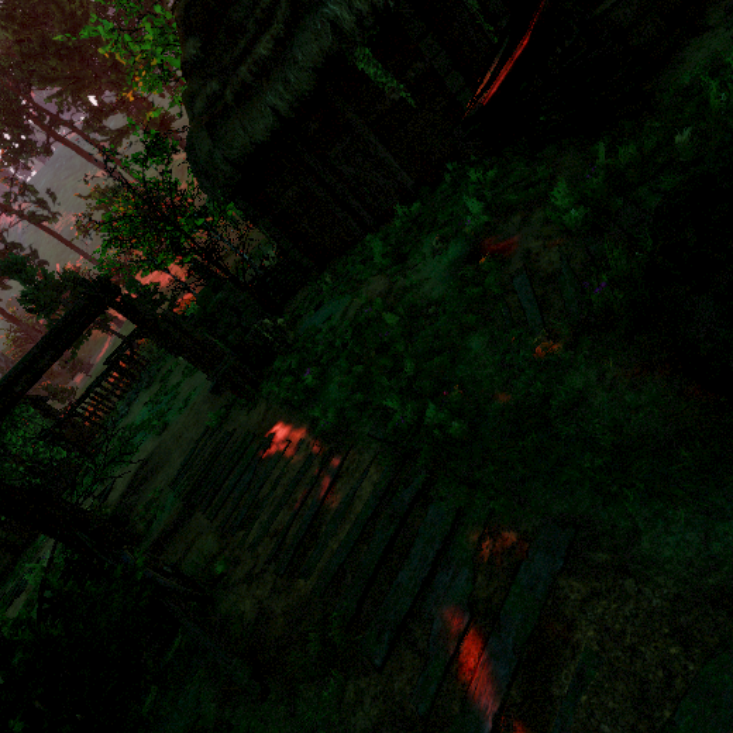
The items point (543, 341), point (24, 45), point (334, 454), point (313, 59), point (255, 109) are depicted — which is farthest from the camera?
point (24, 45)

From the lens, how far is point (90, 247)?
225ft

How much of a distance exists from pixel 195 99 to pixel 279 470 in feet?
29.1

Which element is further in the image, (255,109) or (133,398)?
(133,398)

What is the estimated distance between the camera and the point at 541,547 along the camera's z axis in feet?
9.75

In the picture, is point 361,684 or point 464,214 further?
point 464,214

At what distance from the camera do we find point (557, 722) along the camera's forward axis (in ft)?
7.86

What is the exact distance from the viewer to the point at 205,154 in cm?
993

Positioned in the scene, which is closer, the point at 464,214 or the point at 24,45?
the point at 464,214

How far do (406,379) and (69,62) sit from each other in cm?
5247

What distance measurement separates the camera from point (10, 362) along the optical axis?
4251 centimetres

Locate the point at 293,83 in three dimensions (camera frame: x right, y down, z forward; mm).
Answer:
(-1376, -5403, 8255)

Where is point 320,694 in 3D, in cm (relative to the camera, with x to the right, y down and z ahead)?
(-33, 241, 354)

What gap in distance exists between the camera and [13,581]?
53.1 feet

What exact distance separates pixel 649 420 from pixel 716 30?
545 cm

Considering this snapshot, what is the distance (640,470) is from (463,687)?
168cm

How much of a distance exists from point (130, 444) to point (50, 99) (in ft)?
140

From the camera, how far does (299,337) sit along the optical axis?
8755 mm

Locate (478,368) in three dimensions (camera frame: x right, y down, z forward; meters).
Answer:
(1.12, 0.01, 4.46)

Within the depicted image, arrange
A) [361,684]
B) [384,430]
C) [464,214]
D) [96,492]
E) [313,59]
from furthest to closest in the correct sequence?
[96,492]
[313,59]
[464,214]
[384,430]
[361,684]

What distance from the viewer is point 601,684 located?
2.35 metres

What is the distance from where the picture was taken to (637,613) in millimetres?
2402

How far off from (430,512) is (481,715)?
55.0 inches
